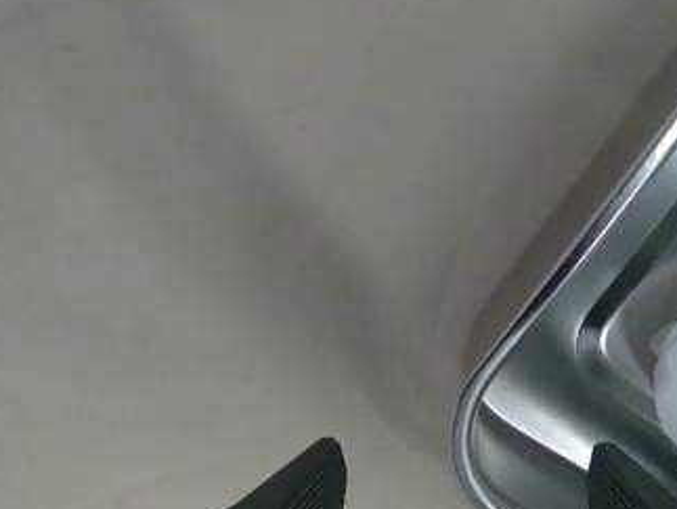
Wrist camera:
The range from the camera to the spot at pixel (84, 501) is 23.3 cm.
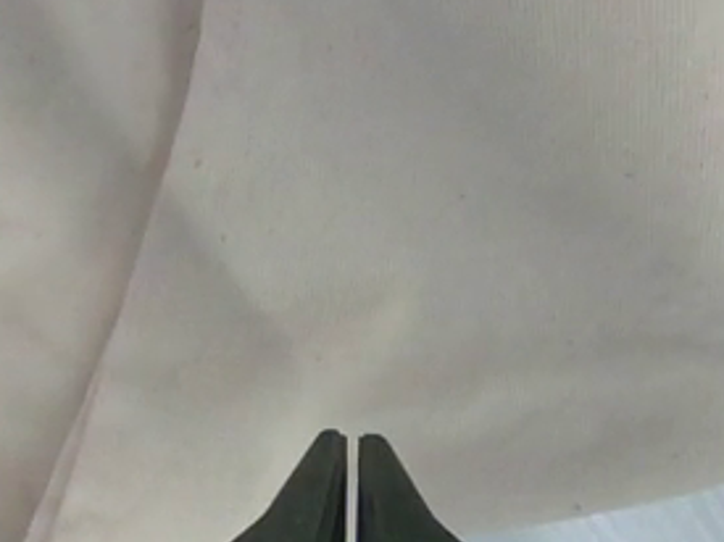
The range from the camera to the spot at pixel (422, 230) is 18.4 cm.
